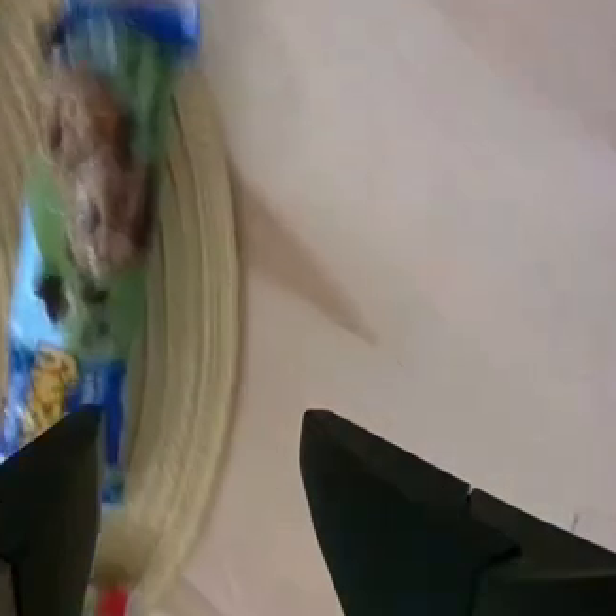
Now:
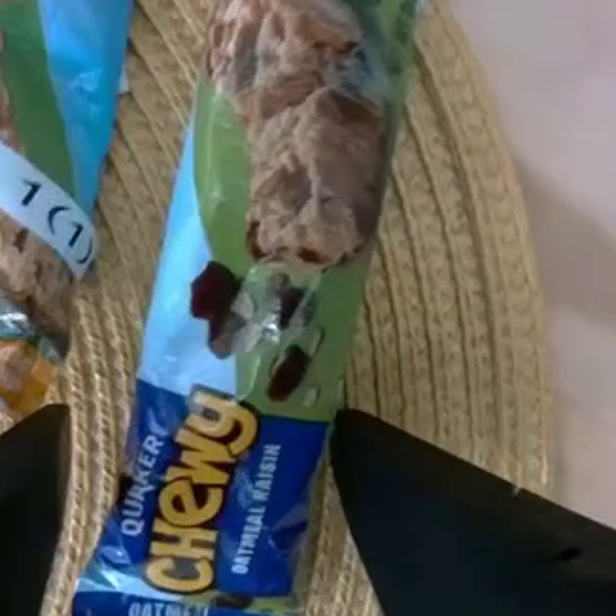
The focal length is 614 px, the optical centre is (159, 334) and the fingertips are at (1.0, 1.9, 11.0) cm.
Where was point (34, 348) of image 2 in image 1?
out of view
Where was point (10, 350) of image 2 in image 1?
out of view
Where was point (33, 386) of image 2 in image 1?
out of view
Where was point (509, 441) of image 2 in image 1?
[216, 359]
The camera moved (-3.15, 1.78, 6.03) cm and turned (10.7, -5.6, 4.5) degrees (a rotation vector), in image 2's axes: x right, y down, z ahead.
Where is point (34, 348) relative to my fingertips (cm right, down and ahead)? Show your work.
In image 1: out of view, so can't triangulate
Estimated depth ≈ 10.5 cm
Right of the camera = (x - centre x) × depth / focal length = (34 - 159) × 10.5 / 614 = -2.1 cm
Down from the camera = (y - centre y) × depth / focal length = (348 - 334) × 10.5 / 614 = 0.2 cm
From the fingertips = (right, down, depth) - fingertips = (-2.1, 0.2, 10.5) - (1.0, 1.9, 11.0) = (-3.1, -1.7, -0.5) cm
Would the fingertips close on that exact spot? maybe
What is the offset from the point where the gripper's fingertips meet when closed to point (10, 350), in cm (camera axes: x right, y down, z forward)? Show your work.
In image 1: out of view, so can't triangulate
Estimated depth ≈ 10.4 cm
Right of the camera = (x - centre x) × depth / focal length = (10 - 159) × 10.4 / 614 = -2.5 cm
Down from the camera = (y - centre y) × depth / focal length = (350 - 334) × 10.4 / 614 = 0.3 cm
From the fingertips = (right, down, depth) - fingertips = (-2.5, 0.3, 10.4) - (1.0, 1.9, 11.0) = (-3.5, -1.6, -0.6) cm
Would the fingertips close on that exact spot? maybe
